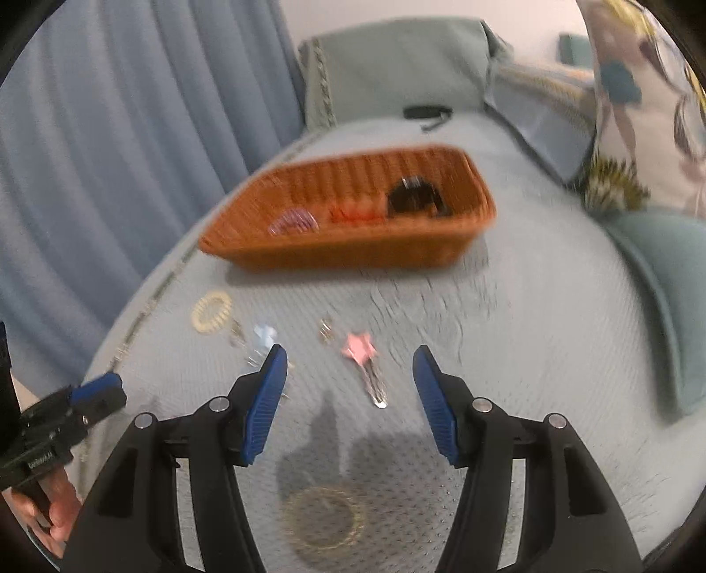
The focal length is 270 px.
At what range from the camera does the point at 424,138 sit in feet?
1.84

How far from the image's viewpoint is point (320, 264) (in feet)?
0.83

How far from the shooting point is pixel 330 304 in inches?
9.41

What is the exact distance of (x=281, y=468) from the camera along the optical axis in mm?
146

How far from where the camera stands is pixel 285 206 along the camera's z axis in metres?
0.38

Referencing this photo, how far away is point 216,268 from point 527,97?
759 millimetres

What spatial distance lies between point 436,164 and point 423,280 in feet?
0.56

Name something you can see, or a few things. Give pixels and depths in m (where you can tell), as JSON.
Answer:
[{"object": "gold ring-shaped bracelet", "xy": [324, 515]}, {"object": "orange woven basket", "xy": [353, 247], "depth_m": 0.217}, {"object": "purple clip", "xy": [295, 221], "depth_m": 0.305}]

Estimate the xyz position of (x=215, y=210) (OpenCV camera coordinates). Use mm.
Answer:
(-310, -174, 550)

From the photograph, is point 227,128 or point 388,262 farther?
point 227,128

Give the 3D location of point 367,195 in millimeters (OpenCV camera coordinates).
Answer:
(21, -120, 344)

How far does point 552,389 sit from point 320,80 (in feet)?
4.00

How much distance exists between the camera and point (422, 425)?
14.9 centimetres

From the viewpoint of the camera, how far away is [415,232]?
0.608 feet

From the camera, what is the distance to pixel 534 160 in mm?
414

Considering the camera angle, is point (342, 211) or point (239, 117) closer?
point (342, 211)

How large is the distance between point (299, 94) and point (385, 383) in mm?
1245

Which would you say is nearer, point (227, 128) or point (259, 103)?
point (227, 128)
